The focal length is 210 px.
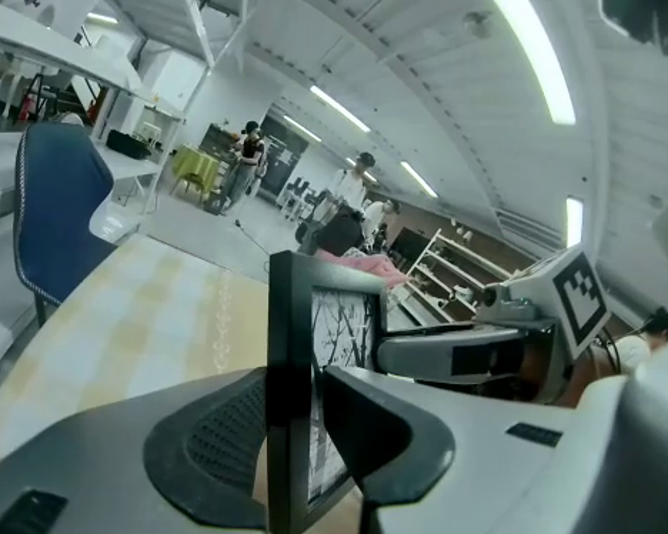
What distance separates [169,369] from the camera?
0.155 m

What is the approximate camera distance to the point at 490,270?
397.1cm

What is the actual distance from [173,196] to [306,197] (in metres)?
3.073

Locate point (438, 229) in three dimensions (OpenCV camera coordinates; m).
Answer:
(2.514, -0.884, 5.023)

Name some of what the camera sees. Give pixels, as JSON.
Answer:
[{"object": "blue chair", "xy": [60, 212]}]

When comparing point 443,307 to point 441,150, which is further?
point 443,307

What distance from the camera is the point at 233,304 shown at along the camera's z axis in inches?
11.30

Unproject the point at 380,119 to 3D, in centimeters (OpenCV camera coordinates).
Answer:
(95.5, -273.3, 361.0)

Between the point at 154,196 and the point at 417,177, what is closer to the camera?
the point at 154,196

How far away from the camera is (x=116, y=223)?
995mm

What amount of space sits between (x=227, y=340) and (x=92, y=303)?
158mm

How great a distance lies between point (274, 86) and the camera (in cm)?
399.0

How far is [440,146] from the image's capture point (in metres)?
3.286

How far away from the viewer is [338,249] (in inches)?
90.44

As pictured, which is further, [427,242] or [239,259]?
[427,242]

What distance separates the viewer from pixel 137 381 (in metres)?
0.125

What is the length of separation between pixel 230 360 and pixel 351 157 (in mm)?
5975

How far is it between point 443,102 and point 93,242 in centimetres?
358.7
